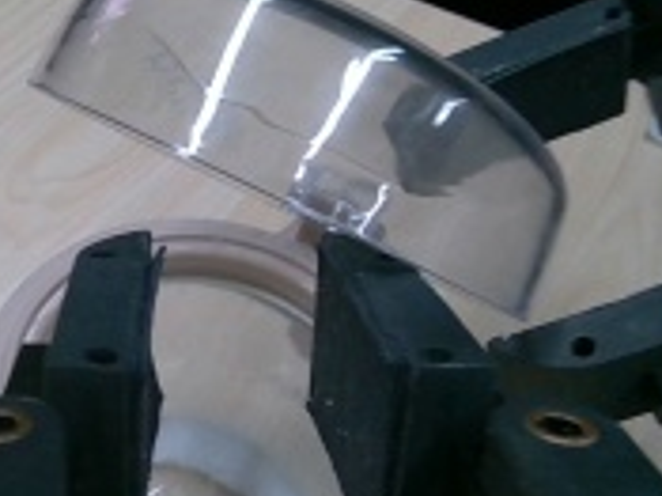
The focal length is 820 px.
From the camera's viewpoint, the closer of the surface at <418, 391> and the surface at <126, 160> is the surface at <418, 391>.
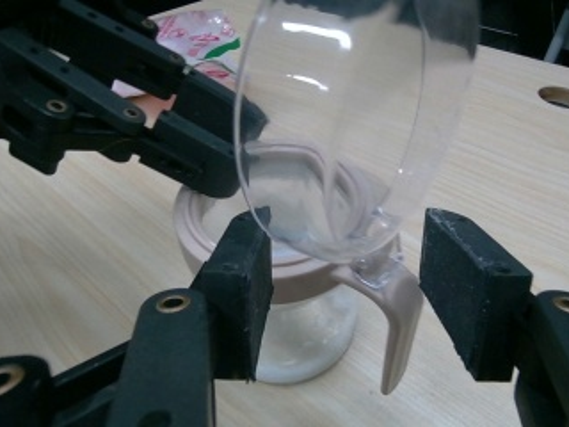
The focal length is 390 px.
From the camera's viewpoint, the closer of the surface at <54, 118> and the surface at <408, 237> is the surface at <54, 118>.
